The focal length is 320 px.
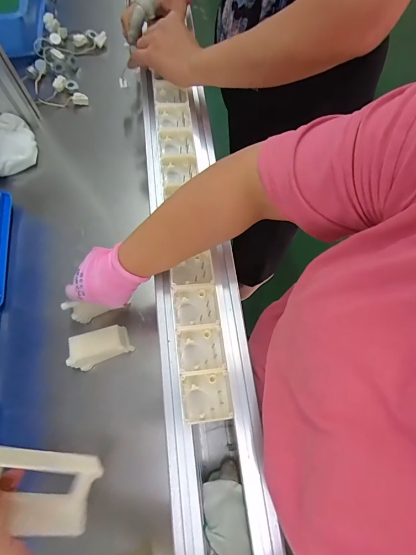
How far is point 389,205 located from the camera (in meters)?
0.209

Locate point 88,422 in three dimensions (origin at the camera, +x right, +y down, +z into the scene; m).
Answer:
(-0.228, 0.276, 0.613)

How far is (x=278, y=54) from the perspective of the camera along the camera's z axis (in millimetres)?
370

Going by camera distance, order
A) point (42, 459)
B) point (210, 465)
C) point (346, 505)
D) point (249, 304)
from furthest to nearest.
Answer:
point (249, 304), point (210, 465), point (42, 459), point (346, 505)

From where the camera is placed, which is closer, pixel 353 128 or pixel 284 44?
pixel 353 128

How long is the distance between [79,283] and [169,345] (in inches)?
5.70

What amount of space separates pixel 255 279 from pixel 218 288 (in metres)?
0.899

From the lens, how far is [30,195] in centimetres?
63.2

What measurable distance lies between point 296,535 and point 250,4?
0.667m

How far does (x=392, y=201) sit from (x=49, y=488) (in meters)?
0.352

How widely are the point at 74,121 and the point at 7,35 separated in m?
0.226

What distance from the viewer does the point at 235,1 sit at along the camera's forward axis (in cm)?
54.4

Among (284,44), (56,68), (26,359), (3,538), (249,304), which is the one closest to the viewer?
(3,538)

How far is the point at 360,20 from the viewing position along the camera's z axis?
33.4 centimetres

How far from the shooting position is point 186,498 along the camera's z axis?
0.325 metres

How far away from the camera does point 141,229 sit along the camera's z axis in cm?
37.4

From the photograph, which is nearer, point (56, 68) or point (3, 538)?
point (3, 538)

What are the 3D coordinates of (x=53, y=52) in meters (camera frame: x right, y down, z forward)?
(-0.355, -0.519, 0.745)

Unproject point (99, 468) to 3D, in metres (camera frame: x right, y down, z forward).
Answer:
(-0.093, 0.164, 0.277)

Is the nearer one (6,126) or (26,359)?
(26,359)

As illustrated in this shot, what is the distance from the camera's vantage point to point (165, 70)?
48.4 cm

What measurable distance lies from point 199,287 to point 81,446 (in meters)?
0.412

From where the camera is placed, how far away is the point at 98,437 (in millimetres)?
610
